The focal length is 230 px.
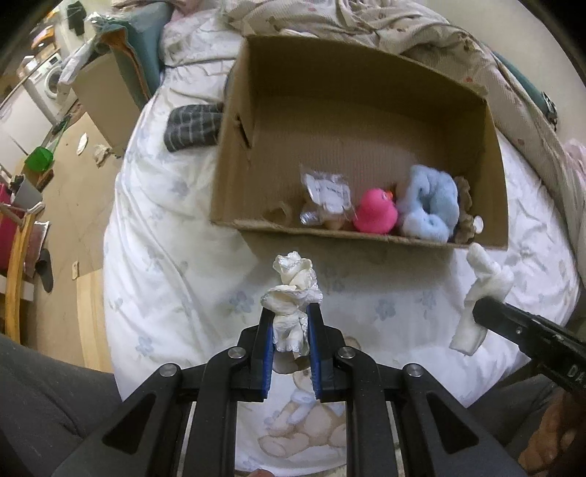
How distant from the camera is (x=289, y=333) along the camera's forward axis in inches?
4.00

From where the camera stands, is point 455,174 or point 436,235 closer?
point 436,235

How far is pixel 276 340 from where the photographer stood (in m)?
0.099

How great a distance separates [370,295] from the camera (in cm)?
21.7

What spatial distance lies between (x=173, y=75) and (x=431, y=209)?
58.5 centimetres

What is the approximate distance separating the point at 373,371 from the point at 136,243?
26.2cm

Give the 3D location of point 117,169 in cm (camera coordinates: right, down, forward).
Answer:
(-85.4, -39.7, 81.8)

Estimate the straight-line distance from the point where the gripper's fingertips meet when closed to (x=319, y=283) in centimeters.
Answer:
9.1

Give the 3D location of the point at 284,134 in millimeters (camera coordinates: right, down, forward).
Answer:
(-8, -134, 239)

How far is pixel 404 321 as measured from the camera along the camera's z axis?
20.9 cm

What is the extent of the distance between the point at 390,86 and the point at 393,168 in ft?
0.340

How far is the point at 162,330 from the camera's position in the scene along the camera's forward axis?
19.0cm

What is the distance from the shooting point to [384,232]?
0.696 feet

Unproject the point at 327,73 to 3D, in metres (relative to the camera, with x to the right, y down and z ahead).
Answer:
(0.040, -0.191, 0.187)

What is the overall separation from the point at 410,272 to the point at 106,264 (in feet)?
1.208

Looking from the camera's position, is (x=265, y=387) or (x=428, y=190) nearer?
(x=265, y=387)

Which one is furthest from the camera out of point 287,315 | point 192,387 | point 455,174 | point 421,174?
point 455,174

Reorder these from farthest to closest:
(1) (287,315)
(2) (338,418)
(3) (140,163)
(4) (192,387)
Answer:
(3) (140,163) → (2) (338,418) → (1) (287,315) → (4) (192,387)

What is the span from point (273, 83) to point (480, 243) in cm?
30.7

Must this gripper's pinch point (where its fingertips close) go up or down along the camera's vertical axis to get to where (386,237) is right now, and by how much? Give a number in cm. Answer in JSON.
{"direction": "up", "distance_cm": 4.3}

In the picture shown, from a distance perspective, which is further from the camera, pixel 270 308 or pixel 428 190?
pixel 428 190

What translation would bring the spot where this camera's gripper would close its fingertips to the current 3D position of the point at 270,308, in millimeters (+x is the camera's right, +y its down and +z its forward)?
(-9, -7, -26)

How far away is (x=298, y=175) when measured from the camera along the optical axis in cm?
24.0

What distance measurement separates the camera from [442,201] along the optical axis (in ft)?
0.627

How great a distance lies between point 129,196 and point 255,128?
189mm

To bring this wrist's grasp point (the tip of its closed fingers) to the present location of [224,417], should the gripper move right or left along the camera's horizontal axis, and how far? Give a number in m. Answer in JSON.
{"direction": "left", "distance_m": 0.018}

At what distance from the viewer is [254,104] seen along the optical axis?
0.225 m
